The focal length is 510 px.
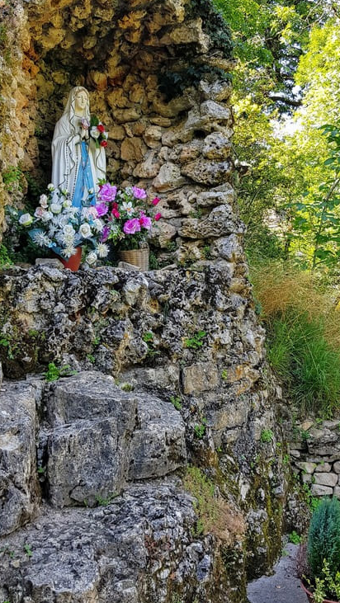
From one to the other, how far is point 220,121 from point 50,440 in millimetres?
3493

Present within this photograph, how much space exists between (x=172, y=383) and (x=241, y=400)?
32.7 inches

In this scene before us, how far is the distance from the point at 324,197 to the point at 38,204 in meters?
4.18

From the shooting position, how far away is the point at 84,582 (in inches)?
98.9

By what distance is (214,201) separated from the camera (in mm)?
4919

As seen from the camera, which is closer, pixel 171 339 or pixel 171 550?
pixel 171 550

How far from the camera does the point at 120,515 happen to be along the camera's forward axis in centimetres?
292

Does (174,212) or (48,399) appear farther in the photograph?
(174,212)

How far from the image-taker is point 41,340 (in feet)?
11.2

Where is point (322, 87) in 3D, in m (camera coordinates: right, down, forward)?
(2.43, -3.41, 7.95)

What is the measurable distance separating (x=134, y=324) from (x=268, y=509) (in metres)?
1.99

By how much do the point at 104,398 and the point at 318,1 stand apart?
429 inches

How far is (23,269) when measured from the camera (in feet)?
11.8

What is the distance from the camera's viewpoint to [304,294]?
235 inches

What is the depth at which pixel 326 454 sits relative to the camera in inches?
212

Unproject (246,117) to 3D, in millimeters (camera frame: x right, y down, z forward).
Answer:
(1291, -3114, 8483)

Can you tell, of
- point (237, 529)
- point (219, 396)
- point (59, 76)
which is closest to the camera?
point (237, 529)

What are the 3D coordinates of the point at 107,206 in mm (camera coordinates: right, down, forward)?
(-548, -837, 4484)

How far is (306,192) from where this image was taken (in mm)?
8019

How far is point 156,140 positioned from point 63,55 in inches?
48.1

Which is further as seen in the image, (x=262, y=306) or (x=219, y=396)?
(x=262, y=306)

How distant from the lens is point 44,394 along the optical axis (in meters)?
3.17

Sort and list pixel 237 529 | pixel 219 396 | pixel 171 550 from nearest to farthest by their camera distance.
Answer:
pixel 171 550, pixel 237 529, pixel 219 396
